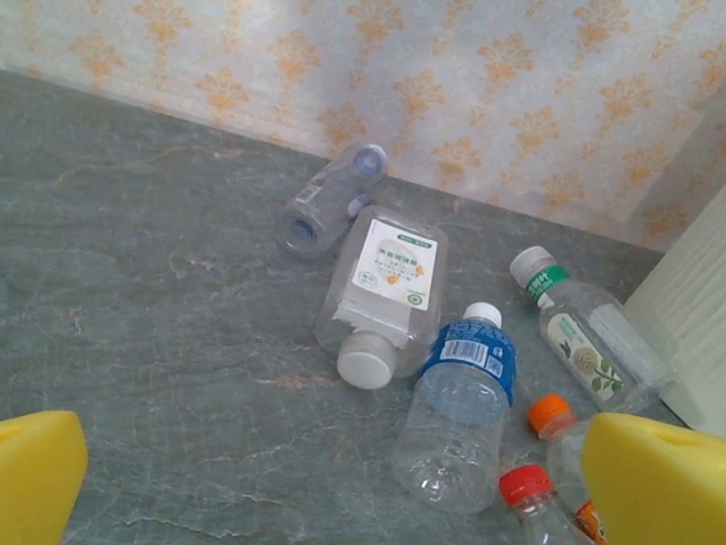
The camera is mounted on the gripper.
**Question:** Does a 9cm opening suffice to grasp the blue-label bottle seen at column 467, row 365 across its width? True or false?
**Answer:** true

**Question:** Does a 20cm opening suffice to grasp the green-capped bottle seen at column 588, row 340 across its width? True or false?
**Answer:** true

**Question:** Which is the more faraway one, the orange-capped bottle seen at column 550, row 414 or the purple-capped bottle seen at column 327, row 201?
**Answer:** Farther: the purple-capped bottle

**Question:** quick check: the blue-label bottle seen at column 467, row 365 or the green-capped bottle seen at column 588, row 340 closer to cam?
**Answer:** the blue-label bottle

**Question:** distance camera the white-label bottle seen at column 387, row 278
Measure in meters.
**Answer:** It's about 0.388m away.

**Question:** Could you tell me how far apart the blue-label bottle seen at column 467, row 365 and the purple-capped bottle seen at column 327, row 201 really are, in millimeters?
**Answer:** My estimate is 186mm.

